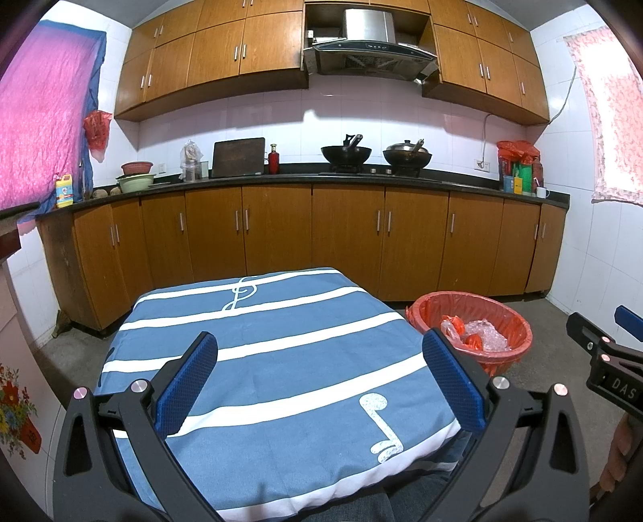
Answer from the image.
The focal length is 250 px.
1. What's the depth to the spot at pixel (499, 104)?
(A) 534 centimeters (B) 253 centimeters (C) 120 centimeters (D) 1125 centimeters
C
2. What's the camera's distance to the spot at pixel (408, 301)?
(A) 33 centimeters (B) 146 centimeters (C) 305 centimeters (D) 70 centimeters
B
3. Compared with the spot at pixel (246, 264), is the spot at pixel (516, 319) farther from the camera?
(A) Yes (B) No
B
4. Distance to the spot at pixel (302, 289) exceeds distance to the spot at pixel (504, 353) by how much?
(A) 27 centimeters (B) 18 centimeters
A
